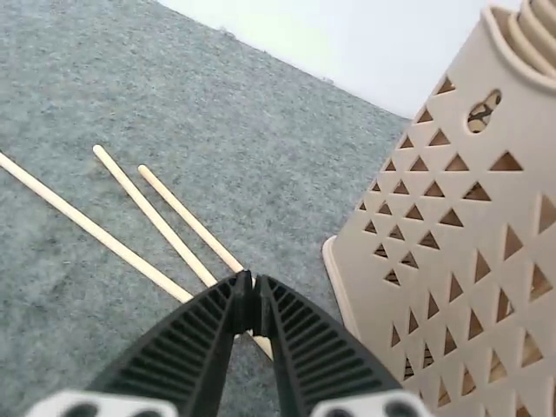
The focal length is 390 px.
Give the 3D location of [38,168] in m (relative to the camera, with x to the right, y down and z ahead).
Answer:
(-0.143, -0.024, 0.227)

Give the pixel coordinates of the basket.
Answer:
[452,226]

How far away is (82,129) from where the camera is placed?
25.8cm

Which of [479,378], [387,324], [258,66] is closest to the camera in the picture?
[479,378]

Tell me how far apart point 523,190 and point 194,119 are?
9.36 inches

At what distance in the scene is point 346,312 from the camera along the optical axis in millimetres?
228

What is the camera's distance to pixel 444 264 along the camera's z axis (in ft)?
0.54

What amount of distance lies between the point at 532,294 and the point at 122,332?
0.17 m

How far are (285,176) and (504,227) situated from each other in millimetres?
178

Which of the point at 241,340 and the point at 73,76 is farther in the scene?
the point at 73,76

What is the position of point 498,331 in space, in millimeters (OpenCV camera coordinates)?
(74, 43, 138)

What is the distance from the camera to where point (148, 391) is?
0.08 m

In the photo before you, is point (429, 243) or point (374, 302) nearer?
point (429, 243)

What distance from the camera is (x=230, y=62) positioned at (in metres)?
0.38

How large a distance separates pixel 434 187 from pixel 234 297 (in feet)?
0.33

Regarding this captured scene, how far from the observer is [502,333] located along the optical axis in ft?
0.45

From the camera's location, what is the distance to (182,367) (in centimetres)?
8.9

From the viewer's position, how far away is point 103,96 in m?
0.29
